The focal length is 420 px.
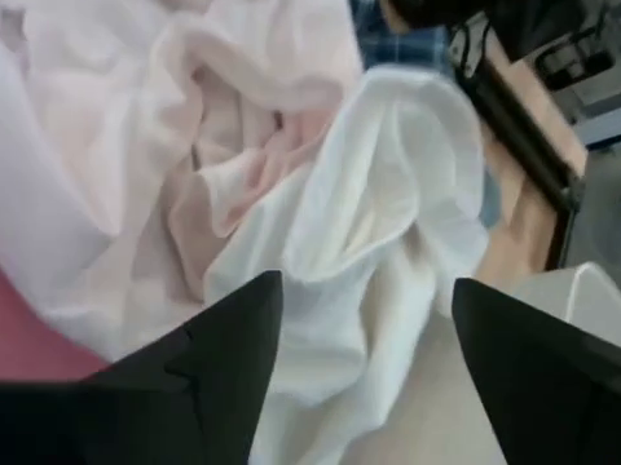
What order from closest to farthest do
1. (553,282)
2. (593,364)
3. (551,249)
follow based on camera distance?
1. (593,364)
2. (553,282)
3. (551,249)

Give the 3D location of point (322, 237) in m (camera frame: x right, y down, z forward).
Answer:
(0.004, 0.002, 0.142)

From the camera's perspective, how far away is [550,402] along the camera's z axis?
6.6 centimetres

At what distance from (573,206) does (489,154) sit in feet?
0.64

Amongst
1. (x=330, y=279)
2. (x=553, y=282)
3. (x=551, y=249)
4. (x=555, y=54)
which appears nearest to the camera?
(x=330, y=279)

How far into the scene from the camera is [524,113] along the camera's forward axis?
0.63 m

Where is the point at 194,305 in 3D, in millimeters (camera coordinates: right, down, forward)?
(-51, 33, 187)

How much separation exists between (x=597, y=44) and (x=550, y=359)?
1.262ft

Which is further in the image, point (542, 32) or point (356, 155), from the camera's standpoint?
point (542, 32)

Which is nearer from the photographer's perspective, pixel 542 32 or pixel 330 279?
pixel 330 279

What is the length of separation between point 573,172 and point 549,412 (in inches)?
28.96

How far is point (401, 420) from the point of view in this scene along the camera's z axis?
26.4 cm

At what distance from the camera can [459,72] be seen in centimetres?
55.2

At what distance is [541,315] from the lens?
7.9 centimetres

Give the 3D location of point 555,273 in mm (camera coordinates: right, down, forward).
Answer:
(148, 25, 247)

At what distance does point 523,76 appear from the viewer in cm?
66.2

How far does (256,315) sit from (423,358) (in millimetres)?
230

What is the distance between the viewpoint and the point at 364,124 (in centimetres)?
15.5

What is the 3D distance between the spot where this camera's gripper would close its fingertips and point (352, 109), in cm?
7.6

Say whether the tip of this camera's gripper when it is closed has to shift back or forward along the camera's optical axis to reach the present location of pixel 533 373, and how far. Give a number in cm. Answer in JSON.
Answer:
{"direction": "back", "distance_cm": 3.9}

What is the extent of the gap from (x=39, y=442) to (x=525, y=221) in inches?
25.98

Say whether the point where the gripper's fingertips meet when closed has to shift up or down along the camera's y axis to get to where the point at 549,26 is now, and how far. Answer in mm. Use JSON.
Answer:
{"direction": "up", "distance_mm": 168}

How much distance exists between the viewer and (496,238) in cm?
55.9

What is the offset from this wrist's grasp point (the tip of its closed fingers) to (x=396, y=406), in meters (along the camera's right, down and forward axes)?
(0.044, 0.097, 0.166)

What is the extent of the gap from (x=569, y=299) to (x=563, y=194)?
1.641ft

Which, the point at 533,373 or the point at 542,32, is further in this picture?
the point at 542,32

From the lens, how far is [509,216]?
583mm
